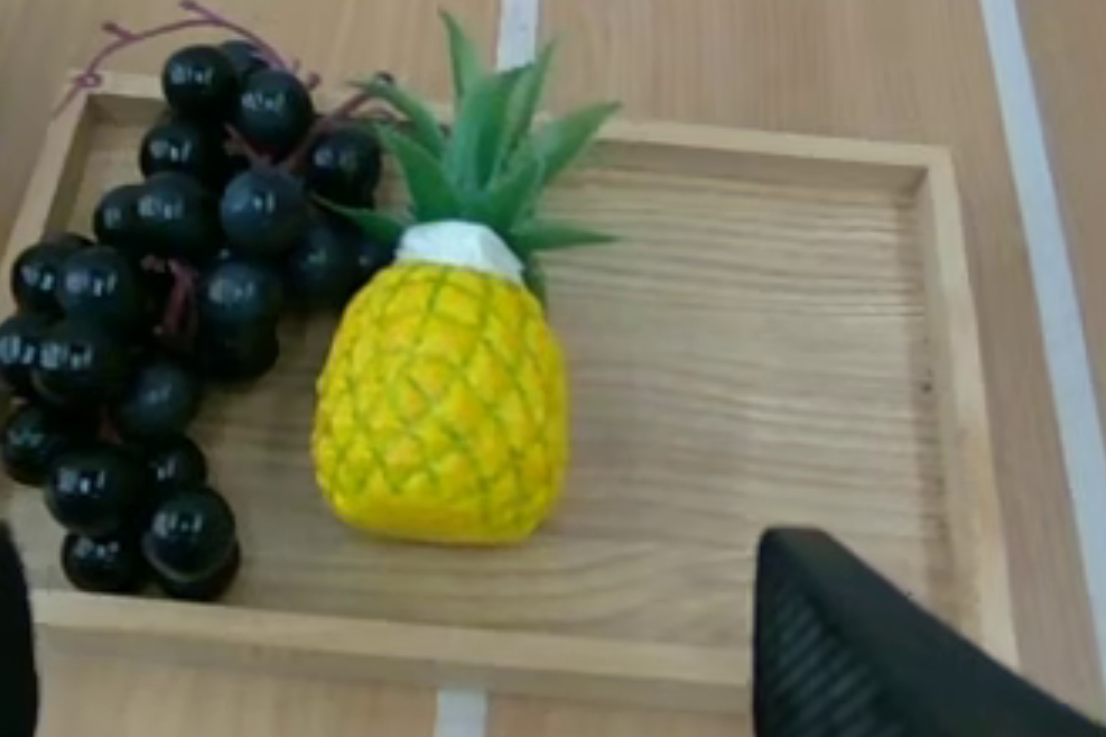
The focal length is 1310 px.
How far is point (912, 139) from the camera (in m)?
0.413
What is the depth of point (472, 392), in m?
0.288
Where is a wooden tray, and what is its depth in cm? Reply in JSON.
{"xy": [774, 344], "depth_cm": 36.2}
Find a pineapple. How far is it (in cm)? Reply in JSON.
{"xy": [445, 388], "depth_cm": 28.6}
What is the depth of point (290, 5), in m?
0.427
